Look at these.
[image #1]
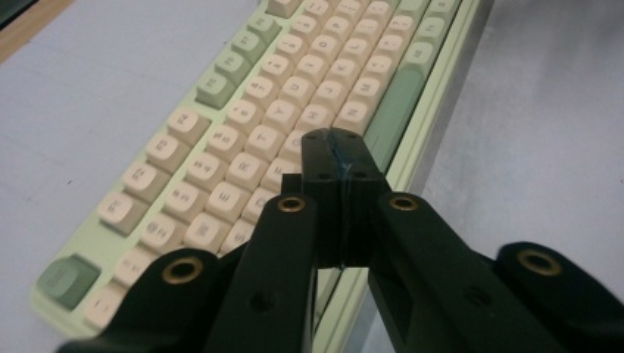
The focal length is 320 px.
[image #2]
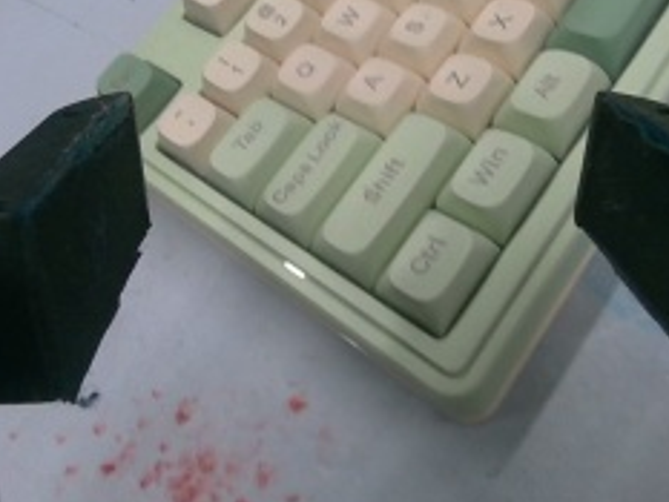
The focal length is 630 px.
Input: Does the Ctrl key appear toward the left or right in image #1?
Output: Left
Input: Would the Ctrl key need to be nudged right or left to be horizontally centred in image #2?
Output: Left
